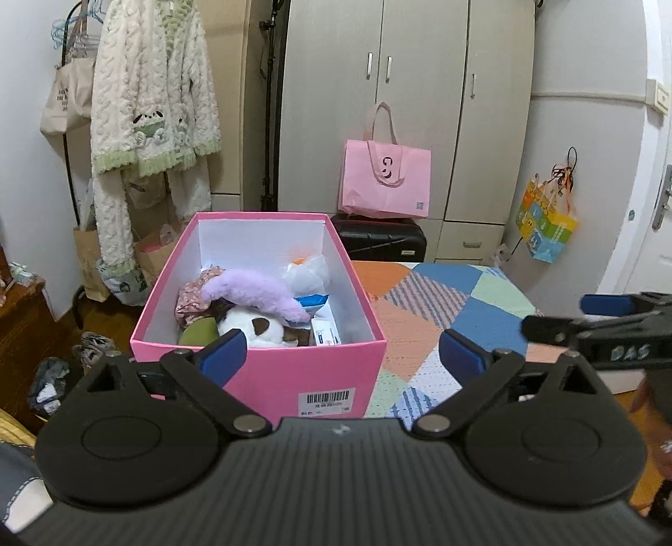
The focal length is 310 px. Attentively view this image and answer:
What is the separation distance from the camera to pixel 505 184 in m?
1.222

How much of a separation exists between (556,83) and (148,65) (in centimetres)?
145.4

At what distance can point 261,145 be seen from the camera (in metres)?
1.309

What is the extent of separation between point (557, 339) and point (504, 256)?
4.367 feet

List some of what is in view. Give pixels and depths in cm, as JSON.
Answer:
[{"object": "white toy", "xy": [308, 273], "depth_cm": 40.5}, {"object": "purple plush", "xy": [256, 294], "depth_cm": 28.2}, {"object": "patchwork blanket", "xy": [441, 303], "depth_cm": 47.8}, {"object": "fluffy cream cardigan", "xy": [151, 105], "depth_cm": 71.2}, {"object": "white-and-brown plush", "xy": [256, 330], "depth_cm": 29.1}, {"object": "pink box", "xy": [269, 370], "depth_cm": 22.1}]

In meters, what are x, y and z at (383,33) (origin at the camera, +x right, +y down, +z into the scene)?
(0.160, -0.816, 0.911)

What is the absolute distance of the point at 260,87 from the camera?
3.901 ft

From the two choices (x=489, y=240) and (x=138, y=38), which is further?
(x=489, y=240)

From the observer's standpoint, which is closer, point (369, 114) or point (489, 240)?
point (369, 114)

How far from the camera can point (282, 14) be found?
898 mm

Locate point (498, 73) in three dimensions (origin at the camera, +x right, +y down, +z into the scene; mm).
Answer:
(648, -756, 990)

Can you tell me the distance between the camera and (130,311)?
1262 millimetres

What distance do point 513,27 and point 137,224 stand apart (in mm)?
1888

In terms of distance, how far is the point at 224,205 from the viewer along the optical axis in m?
1.283

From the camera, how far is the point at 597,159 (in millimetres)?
725

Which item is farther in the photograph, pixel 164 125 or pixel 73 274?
pixel 73 274

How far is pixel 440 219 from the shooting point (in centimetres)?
127.9

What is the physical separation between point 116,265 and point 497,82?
153.6 cm
